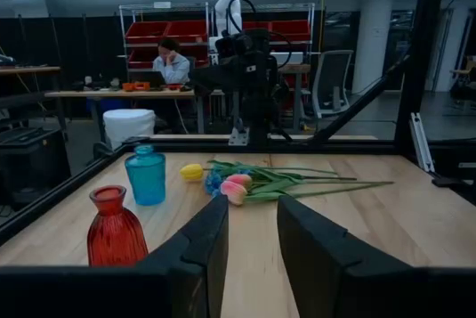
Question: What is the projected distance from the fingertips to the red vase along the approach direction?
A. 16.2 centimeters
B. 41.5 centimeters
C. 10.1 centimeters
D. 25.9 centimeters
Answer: A.

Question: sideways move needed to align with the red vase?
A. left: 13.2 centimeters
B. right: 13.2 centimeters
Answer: A.

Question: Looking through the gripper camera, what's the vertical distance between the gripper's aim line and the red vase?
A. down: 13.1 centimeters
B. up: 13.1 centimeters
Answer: A.

